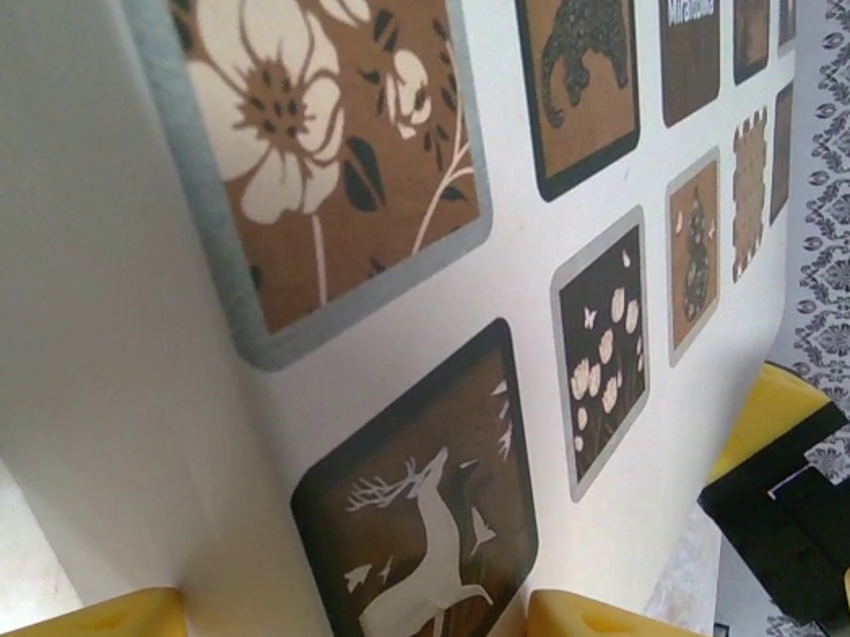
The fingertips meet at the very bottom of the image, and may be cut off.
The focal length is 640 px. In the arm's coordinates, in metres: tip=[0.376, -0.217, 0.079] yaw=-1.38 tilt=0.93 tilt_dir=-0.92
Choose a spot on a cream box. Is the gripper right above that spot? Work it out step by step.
Cream box: at (82, 320)
Where the gripper would land: (352, 623)
Error right in the image ≈ -0.037 m
Error up in the image ≈ 0.044 m
Image right, in the arm's axes = (cos(yaw), sin(yaw)) = (cos(-1.38), sin(-1.38)) = (0.190, -0.982)
Image up, in the arm's axes = (-sin(yaw), cos(yaw)) = (0.982, 0.190)
Move = error right * image right + error up * image up = -0.037 * (0.190, -0.982) + 0.044 * (0.982, 0.190) = (0.036, 0.045) m
Goal = tip + move = (0.376, -0.217) + (0.036, 0.045) = (0.412, -0.172) m
Distance to move = sqrt(0.036^2 + 0.045^2) = 0.058 m
Lined up (within 0.02 m)? 0.058 >= 0.02, so no
